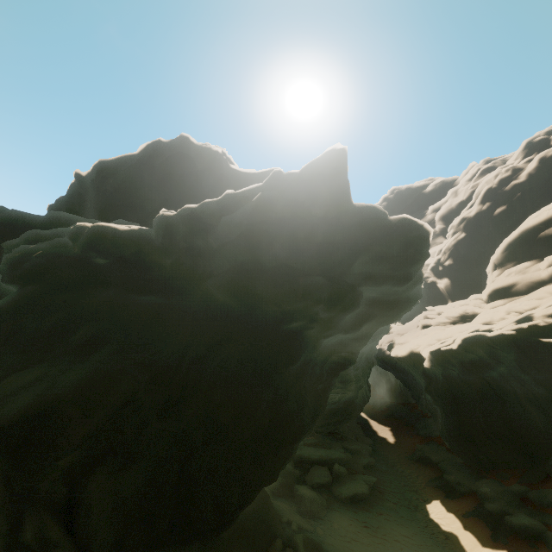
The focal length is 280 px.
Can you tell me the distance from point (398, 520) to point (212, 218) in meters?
20.5

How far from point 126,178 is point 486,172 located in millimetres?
73039

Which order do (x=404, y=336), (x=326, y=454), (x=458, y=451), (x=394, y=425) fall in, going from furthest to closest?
1. (x=394, y=425)
2. (x=404, y=336)
3. (x=458, y=451)
4. (x=326, y=454)

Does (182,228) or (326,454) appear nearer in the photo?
(182,228)

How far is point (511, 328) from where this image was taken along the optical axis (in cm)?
1460

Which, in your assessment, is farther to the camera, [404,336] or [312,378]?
[404,336]

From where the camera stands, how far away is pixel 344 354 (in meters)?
15.5

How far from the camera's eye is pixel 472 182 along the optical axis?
65.1m

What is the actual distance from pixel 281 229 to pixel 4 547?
1226 cm

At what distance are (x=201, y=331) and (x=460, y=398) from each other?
20.2 meters

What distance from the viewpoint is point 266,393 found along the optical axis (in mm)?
10586

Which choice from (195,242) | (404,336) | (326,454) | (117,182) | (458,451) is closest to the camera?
(195,242)

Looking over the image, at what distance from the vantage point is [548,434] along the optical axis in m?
16.8

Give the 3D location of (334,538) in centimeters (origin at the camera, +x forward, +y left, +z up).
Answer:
(1282, -270, -1220)

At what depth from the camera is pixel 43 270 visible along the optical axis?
45.2ft

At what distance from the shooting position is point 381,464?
24.1m

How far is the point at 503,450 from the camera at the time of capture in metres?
19.2

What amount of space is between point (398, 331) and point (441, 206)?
167ft

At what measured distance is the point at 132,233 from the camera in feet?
50.2

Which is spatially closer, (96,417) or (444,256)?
(96,417)

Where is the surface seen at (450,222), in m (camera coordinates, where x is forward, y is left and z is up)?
(66.94, -42.36, 13.07)

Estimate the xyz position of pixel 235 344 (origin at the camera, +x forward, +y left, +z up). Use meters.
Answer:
(11.23, 1.63, -2.79)

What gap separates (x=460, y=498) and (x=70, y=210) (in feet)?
202
